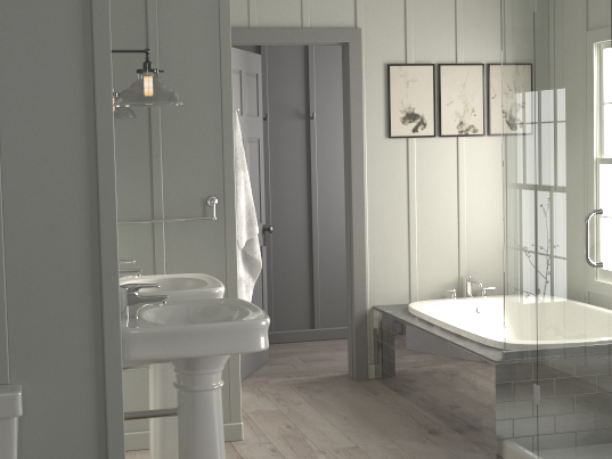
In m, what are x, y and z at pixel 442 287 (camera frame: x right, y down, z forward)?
(0.87, 0.37, 6.49)

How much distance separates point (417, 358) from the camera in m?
5.69

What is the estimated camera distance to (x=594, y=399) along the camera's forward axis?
4052 millimetres

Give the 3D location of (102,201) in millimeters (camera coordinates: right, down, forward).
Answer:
(-634, -89, 3107)

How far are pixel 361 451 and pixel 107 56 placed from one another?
2601mm

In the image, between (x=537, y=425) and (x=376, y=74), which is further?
(x=376, y=74)

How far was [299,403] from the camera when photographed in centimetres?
583

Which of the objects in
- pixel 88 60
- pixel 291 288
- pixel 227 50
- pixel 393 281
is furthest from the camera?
pixel 291 288

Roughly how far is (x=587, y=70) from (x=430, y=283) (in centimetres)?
269

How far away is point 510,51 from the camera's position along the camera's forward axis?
458 cm

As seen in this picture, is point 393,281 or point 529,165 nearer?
point 529,165

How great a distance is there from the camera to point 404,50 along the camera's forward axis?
630 centimetres

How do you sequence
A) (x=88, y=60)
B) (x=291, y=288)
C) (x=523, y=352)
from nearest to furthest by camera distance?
1. (x=88, y=60)
2. (x=523, y=352)
3. (x=291, y=288)

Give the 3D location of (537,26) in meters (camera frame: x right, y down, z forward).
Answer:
(0.99, -0.87, 4.33)

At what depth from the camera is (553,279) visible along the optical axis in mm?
4308

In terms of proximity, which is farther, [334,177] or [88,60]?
[334,177]

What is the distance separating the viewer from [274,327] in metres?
7.57

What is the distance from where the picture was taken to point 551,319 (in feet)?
14.3

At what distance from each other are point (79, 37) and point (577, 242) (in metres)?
2.17

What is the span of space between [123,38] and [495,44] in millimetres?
2672

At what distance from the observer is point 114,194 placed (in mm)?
3115

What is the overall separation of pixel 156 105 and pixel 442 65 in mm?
3355

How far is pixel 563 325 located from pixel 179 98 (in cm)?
198
